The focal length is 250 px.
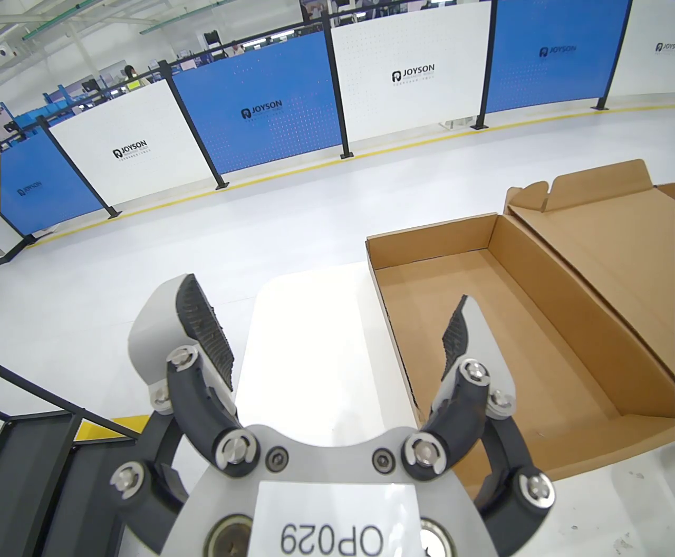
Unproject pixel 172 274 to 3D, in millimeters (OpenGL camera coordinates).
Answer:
(-1093, 66, -1783)

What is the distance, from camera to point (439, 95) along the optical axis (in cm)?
241.9

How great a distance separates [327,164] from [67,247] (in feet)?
9.42

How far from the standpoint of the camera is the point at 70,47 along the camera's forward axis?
2.88 metres

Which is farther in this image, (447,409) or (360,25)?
(360,25)

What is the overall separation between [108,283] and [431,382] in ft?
7.78

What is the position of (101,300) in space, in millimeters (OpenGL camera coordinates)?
(-1589, -125, -1721)

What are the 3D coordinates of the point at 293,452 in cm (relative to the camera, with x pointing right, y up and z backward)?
(-0.8, -4.2, -6.2)

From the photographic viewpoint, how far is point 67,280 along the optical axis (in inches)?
79.54

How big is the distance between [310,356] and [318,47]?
2.82 metres

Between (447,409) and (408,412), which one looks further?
(408,412)

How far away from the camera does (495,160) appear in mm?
2077

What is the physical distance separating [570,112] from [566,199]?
352.9 centimetres

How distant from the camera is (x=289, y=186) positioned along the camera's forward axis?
2418mm

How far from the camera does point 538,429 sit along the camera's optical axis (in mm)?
234

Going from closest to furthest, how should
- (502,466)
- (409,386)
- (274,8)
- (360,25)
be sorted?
(502,466) → (409,386) → (360,25) → (274,8)

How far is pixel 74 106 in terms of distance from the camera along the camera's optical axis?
88.08 inches

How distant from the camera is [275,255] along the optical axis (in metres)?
1.71

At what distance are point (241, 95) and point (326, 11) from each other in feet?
3.31

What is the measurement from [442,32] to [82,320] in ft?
11.94

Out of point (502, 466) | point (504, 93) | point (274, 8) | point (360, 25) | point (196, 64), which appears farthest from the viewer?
point (274, 8)

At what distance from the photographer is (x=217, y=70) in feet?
7.14
